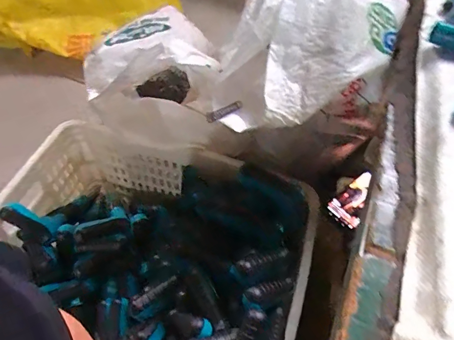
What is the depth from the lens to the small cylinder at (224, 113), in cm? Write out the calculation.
Edge pixels: (206, 119), (242, 104)
True size parallel to the image plane ≈ 5.5 cm
Size in the image = sqrt((242 - 206)^2 + (119 - 104)^2) = 39 px
Focal length ≈ 360 px
Depth = focal length * true size / size in the image = 360 * 5.5 / 39 = 50.8 cm
